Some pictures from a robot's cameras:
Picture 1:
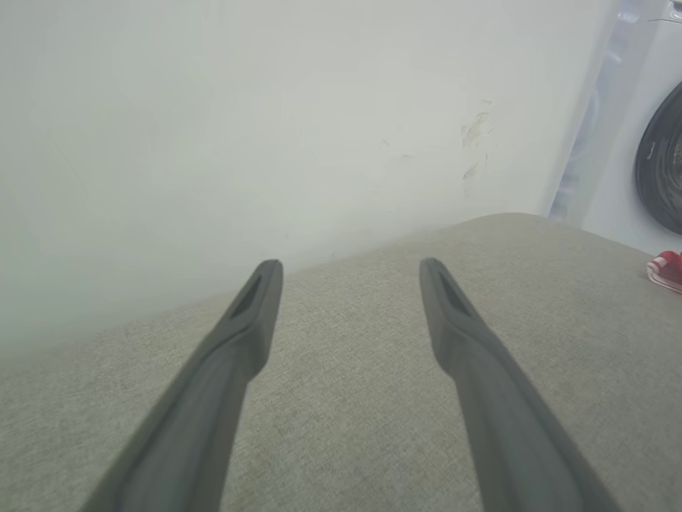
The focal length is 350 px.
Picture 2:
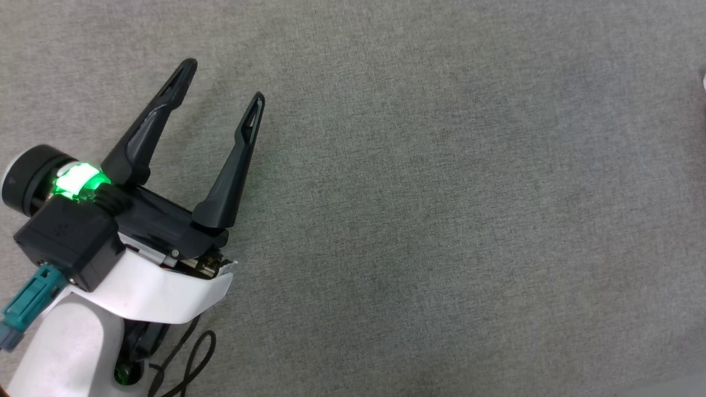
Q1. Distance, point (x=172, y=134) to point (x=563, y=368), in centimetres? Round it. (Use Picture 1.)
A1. about 43 centimetres

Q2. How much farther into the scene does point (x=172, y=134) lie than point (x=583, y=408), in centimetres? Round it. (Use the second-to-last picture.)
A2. about 17 centimetres

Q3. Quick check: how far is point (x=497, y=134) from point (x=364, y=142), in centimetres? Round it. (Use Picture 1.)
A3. about 37 centimetres

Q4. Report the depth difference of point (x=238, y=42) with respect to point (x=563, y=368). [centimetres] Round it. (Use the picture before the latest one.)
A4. about 14 centimetres

